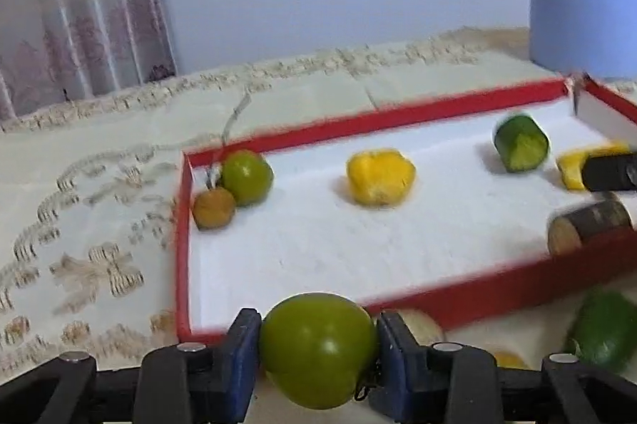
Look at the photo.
- In a left-right mirrored copy of the photo, which side of the blue kettle is the small brown fruit @ (214,207) on, right or left?
(A) left
(B) right
- B
- For someone opposite the camera, to bring the green round fruit @ (317,338) closer to the blue kettle, should I say move it to your right or left?
(A) left
(B) right
- A
- To slide the small brown fruit @ (214,207) to the nearest side edge of the photo, which way should it move, right or left?
(A) left
(B) right
- A
- Is `depth(the small brown fruit @ (214,207)) - depth(the blue kettle)` positive or negative?
(A) positive
(B) negative
- B
